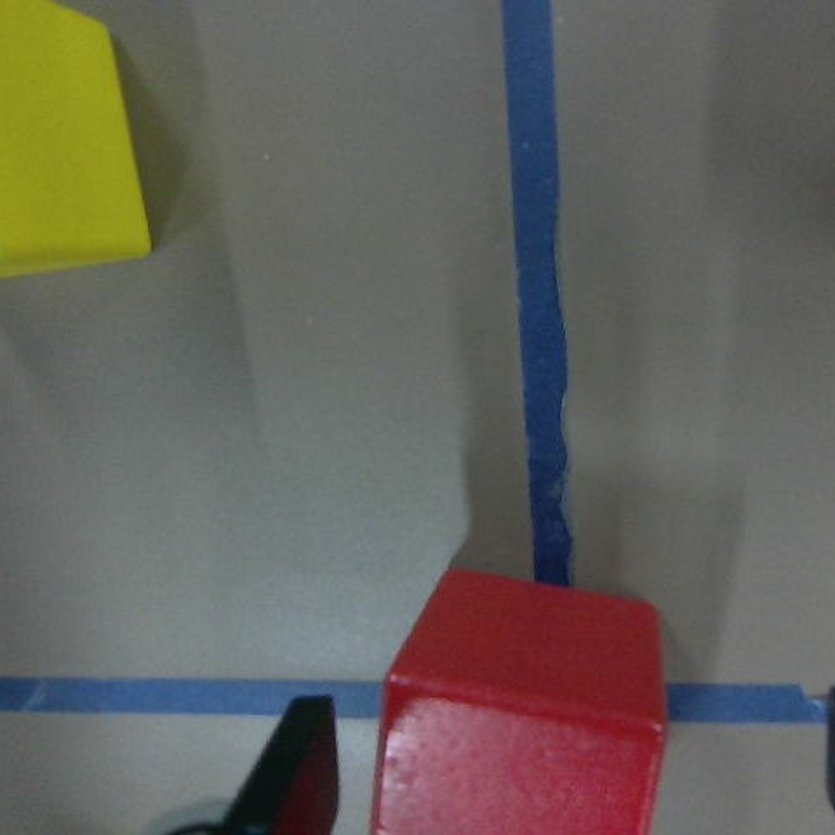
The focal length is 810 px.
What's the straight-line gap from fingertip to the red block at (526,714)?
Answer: 2.3 cm
